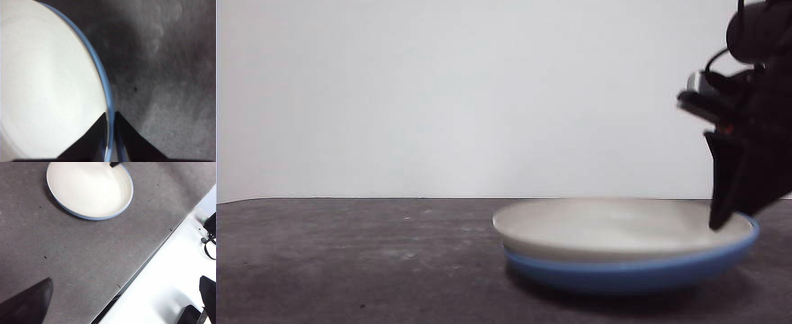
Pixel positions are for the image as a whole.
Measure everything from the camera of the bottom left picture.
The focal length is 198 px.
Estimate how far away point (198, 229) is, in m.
0.572
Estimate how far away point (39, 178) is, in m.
0.484
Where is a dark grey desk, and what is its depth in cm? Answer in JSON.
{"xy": [158, 182], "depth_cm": 62.8}
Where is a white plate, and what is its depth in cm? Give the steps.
Location: (87, 182)
Opposite edges: (47, 167), (130, 201)
Size in pixels = sqrt((130 - 47)^2 + (201 - 167)^2) = 90 px
Physical size ≈ 21.6 cm
Depth = focal length * physical size / size in pixels = 198 * 21.6 / 90 = 47.5 cm
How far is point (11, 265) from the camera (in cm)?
36.8
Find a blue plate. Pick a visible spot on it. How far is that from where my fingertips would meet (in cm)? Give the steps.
Where the fingertips would meet: at (128, 282), depth ≈ 12.3 cm
Blue plate: at (88, 216), depth ≈ 45.5 cm
Ahead = object depth - fingertip depth = 45.5 - 12.3 = 33.2 cm
Right of the fingertips ≈ -8.8 cm
Down from the fingertips ≈ -7.1 cm
Total distance = sqrt(ahead^2 + right^2 + down^2) = sqrt(33.2^2 + (-8.8)^2 + (-7.1)^2) = 35.1 cm
